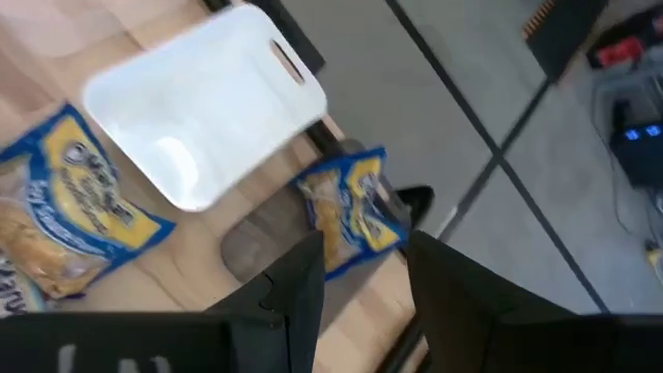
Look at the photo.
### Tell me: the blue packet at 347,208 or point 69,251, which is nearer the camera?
Point 69,251.

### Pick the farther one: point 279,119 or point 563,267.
Point 563,267.

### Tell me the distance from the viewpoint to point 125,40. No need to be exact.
36 cm.

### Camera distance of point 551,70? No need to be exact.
217 cm.

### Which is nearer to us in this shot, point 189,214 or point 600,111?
Point 189,214.

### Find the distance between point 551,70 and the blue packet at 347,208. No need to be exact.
242 cm.

